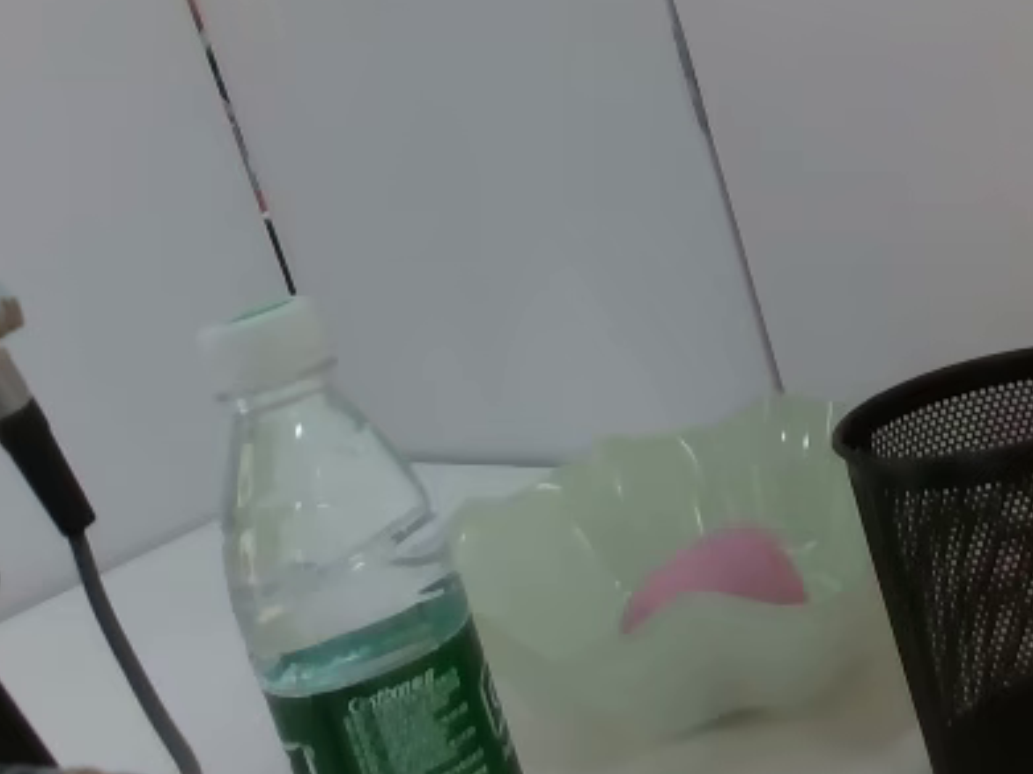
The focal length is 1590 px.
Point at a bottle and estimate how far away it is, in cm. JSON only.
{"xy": [352, 614], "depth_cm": 40.8}
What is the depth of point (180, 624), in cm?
80.6
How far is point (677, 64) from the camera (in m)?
0.703
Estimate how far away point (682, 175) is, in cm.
72.4
